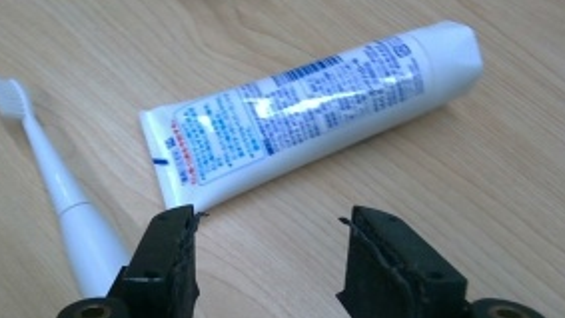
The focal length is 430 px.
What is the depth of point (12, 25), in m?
0.241
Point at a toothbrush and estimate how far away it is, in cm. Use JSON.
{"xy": [74, 221], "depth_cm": 17.9}
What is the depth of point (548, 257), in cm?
19.6
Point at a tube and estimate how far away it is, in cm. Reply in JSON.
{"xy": [306, 109], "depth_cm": 18.8}
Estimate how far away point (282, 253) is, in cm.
19.5
